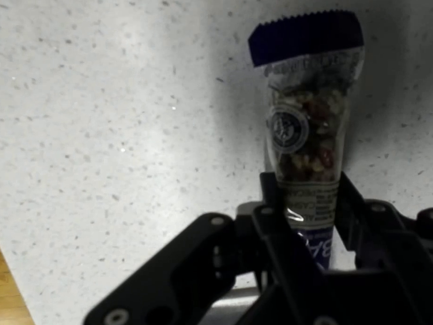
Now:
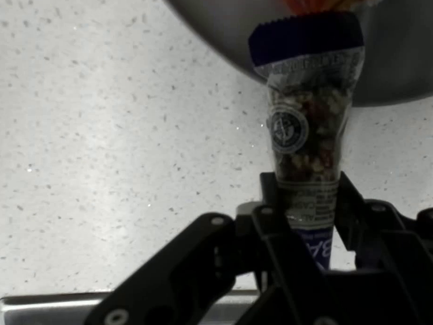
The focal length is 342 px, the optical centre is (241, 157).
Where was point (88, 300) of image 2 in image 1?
hidden
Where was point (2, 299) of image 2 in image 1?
hidden
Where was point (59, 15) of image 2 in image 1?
out of view
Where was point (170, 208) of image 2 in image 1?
hidden
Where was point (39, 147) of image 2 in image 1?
[131, 119]
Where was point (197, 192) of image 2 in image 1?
hidden
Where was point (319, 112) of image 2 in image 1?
moved
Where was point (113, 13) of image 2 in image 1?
out of view
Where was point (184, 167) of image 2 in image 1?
hidden
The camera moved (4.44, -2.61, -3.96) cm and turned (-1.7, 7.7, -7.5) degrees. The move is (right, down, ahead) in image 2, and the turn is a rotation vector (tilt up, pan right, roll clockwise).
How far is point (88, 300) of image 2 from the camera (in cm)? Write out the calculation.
In image 1: hidden, so can't triangulate
Depth by eye ≈ 25.5 cm
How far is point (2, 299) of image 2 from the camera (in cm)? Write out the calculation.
In image 1: hidden, so can't triangulate
Depth by eye ≈ 24.7 cm
